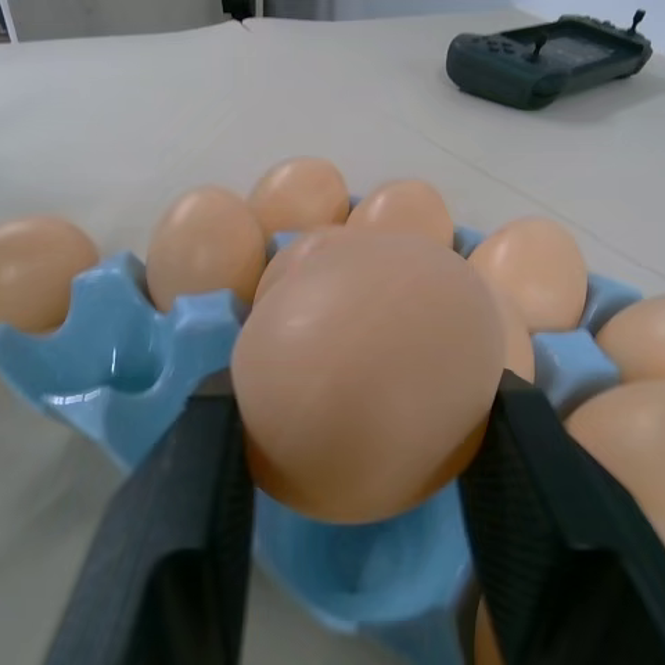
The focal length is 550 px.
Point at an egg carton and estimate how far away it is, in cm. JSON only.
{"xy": [117, 374], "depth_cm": 17.7}
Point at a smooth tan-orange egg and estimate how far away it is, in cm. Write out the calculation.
Position in the image: (207, 245)
Endpoints: (147, 252), (264, 240)
Apparent size = √((264 - 147)² + (252 - 240)²) = 118 px
Real size ≈ 4.0 cm
Distance = focal length · real size / apparent size = 550 · 4.0 / 118 = 18.6 cm
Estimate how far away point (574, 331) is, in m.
0.175
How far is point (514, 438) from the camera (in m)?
0.068
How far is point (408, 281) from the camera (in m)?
0.076
